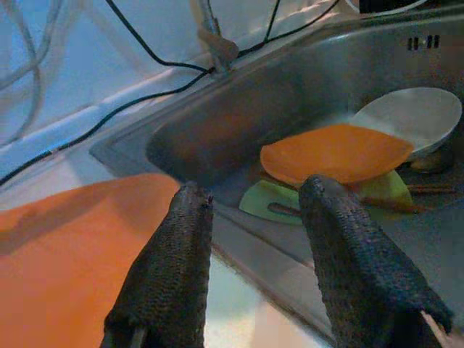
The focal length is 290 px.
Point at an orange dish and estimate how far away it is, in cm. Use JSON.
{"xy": [349, 154], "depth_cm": 46.2}
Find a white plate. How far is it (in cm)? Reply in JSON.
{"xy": [423, 115], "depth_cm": 45.6}
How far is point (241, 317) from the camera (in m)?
0.135
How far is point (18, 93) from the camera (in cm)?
37.1
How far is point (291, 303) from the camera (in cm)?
12.5
